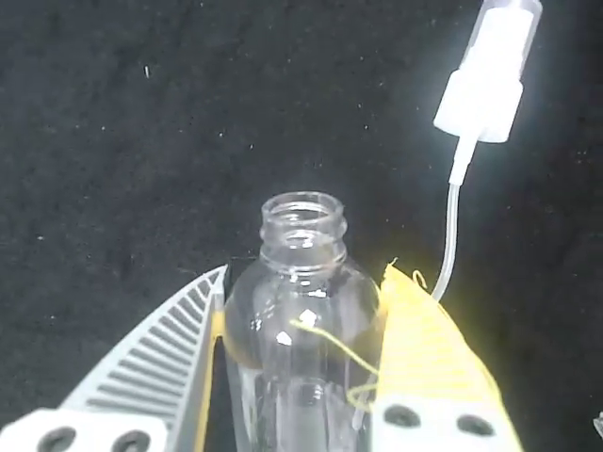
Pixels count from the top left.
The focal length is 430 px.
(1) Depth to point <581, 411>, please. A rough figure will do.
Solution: 0.16 meters
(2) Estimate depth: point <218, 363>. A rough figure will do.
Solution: 0.16 meters
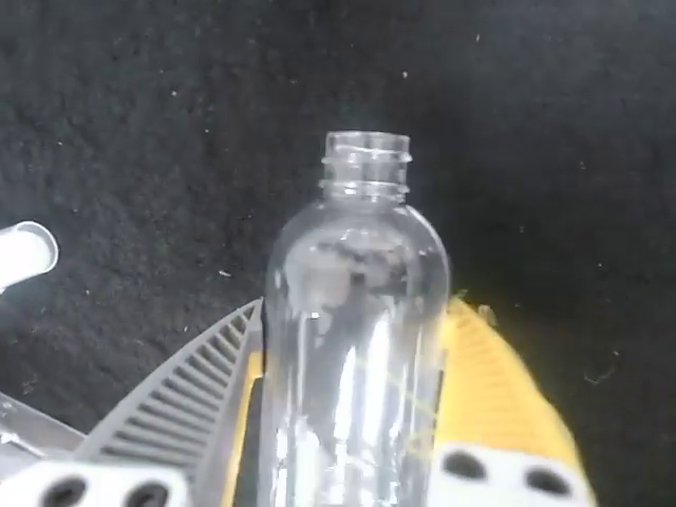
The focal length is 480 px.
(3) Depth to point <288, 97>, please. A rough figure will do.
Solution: 0.15 meters
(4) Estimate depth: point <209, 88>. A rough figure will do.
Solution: 0.16 meters
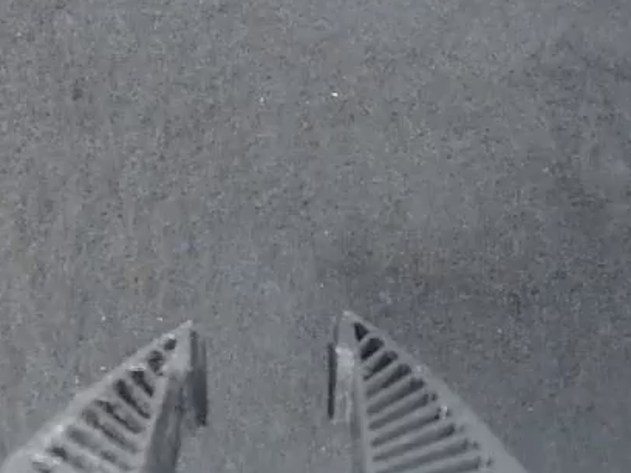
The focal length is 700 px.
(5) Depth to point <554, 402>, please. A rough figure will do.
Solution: 0.18 meters
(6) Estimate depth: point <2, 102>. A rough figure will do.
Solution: 0.20 meters
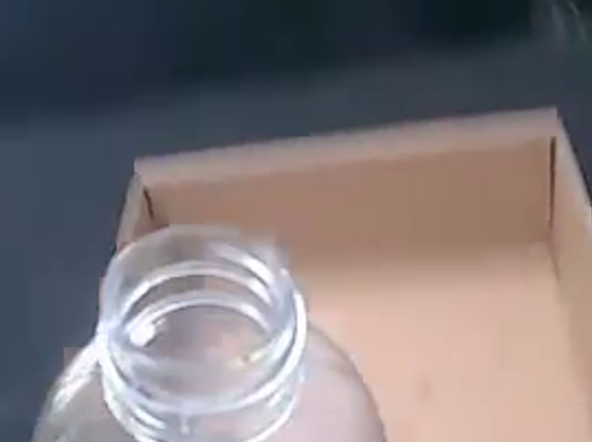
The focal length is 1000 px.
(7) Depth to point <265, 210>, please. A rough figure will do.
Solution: 0.39 meters
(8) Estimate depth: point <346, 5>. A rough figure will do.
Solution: 0.68 meters
